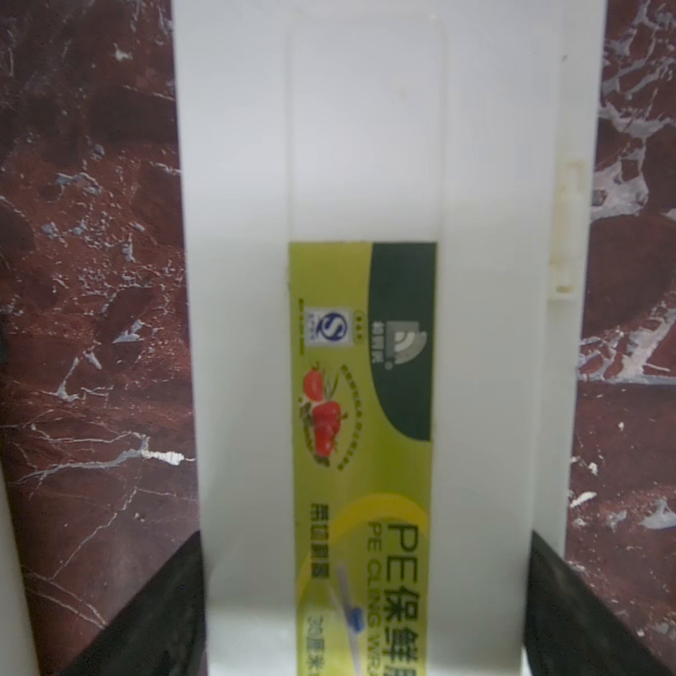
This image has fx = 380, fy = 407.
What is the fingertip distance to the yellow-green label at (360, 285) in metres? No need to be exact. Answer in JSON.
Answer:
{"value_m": 0.06}
